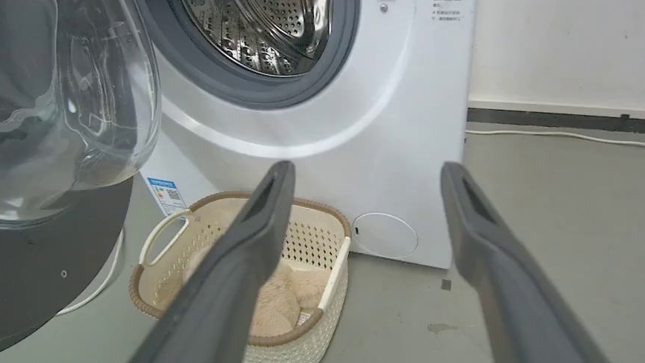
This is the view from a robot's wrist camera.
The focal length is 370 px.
What's the depth to the surface at (323, 237)?
=> 0.635 meters
I wonder if the surface at (246, 189) is further away from the camera than the surface at (414, 136). (Y/N)
=> Y
Could you estimate how much farther the surface at (582, 222) is from the camera than the surface at (377, 197)?
=> 0.120 meters
How far from the camera would you say the surface at (544, 120) is?
=> 0.915 meters
